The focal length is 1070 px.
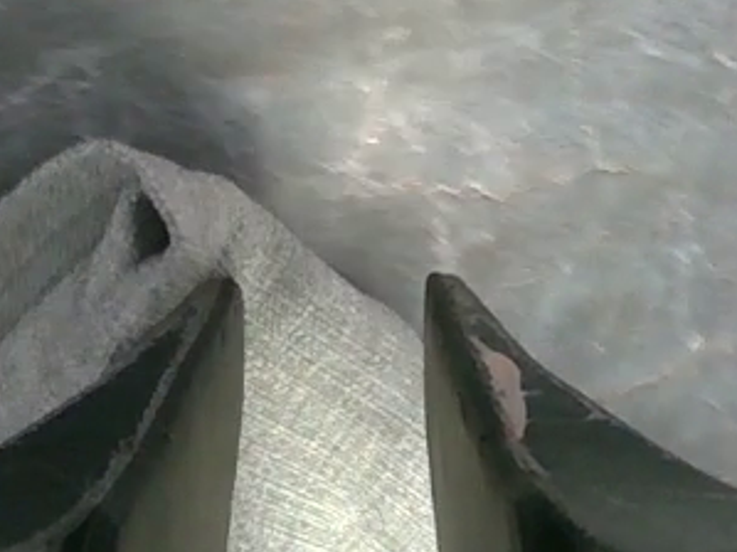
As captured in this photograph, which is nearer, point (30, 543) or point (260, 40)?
point (30, 543)

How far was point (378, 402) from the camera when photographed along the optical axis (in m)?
0.169

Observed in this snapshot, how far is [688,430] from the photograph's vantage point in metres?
0.256

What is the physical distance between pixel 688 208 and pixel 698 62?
0.033 metres

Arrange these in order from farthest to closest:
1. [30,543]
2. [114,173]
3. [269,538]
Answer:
[269,538] → [114,173] → [30,543]

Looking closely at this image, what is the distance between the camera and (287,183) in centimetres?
15.8

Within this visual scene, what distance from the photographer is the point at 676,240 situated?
216mm

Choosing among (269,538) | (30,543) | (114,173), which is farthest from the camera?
(269,538)

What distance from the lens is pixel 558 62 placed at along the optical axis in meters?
0.175

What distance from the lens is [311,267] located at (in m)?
0.164

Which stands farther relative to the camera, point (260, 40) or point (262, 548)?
point (262, 548)

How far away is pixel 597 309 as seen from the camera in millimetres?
214

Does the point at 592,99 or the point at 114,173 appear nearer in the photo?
the point at 114,173

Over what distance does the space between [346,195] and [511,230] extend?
0.037 metres

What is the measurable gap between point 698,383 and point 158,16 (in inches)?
6.46

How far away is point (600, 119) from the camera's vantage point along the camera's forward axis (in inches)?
7.37

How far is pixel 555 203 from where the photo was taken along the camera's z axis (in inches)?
7.56

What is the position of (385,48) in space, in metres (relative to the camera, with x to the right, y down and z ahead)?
(0.002, -0.034, 0.155)

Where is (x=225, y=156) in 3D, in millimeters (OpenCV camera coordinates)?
(-20, -17, 150)

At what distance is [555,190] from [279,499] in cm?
7.2

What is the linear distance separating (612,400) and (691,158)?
0.057 metres

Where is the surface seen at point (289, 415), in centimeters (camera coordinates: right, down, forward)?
(-1.2, 2.0, 16.0)

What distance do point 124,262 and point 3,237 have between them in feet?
0.054
